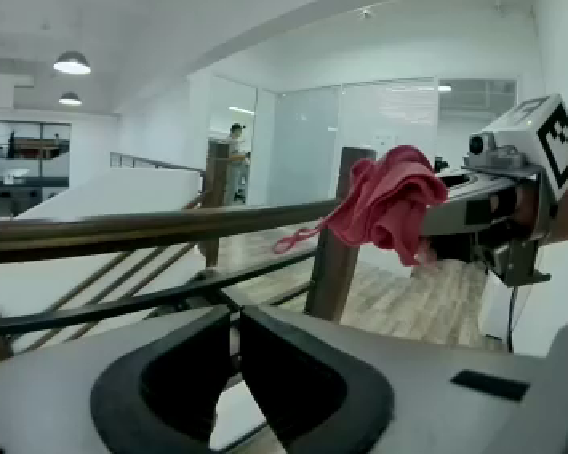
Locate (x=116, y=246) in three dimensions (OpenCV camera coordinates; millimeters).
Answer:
(-378, 58, 473)

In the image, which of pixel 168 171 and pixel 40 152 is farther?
pixel 40 152

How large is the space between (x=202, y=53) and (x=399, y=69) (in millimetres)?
2460

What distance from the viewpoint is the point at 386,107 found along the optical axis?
2911mm

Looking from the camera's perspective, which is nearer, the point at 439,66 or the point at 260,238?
the point at 439,66

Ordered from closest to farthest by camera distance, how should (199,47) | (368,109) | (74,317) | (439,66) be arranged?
(74,317) → (199,47) → (439,66) → (368,109)

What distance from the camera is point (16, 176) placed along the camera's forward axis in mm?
4313

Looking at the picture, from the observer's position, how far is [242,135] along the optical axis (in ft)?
13.295

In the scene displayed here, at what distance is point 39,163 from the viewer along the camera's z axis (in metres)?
4.715

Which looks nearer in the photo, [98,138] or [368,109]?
[368,109]

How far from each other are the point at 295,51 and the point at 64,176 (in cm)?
736.6

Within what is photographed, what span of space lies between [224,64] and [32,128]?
6.484m

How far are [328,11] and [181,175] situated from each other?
1.835 m

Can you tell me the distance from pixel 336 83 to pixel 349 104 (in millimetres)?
396

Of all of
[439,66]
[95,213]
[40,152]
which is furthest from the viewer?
[40,152]

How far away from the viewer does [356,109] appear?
10.384 ft

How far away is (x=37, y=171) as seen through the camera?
15.582ft

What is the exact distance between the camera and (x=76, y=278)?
5.259ft

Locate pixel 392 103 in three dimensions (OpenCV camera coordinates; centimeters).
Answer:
(147.2, -154.2, 284.3)

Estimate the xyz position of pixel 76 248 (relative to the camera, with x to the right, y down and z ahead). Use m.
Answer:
(-0.432, 0.063, 0.399)

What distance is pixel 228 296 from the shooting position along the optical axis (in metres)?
2.112

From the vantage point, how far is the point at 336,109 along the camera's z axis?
3.350 m

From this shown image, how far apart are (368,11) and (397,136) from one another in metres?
1.555
